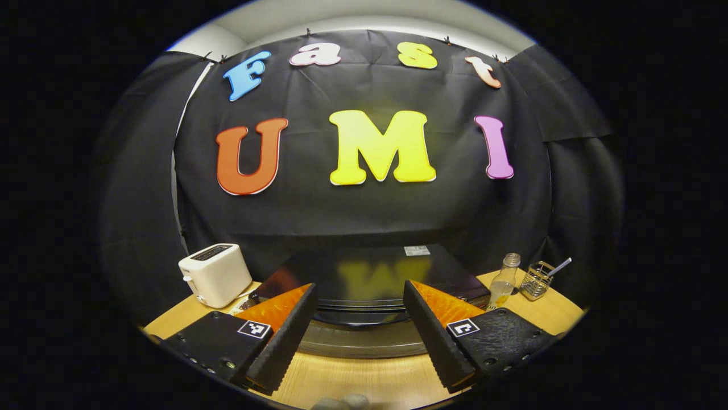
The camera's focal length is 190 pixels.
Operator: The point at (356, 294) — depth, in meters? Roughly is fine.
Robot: 0.19 meters
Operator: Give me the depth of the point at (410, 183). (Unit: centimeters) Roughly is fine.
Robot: 53 centimeters
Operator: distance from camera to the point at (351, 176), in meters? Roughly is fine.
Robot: 0.53 meters
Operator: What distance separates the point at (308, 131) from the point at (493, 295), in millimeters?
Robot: 703 millimeters
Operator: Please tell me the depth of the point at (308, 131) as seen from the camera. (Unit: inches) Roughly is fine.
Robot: 21 inches
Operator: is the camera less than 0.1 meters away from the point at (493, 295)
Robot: nope
